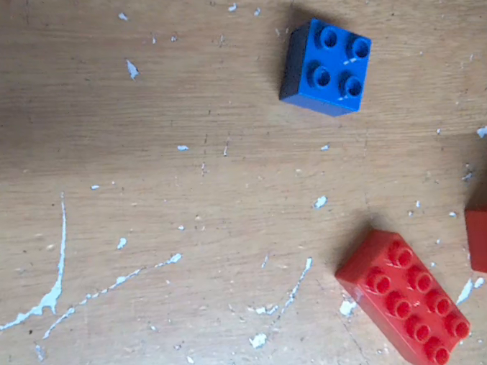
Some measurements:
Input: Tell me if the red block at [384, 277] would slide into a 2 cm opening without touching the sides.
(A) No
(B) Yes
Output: A
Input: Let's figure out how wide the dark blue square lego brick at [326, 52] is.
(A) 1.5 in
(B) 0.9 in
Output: A
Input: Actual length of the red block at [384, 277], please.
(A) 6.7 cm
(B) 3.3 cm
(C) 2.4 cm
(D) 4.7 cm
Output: A
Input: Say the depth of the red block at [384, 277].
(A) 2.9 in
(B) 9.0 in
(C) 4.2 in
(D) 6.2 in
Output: B
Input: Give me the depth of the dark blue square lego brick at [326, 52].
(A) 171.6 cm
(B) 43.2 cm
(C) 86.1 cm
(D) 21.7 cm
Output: D
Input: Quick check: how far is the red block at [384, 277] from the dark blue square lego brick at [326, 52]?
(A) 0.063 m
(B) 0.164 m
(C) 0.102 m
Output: C
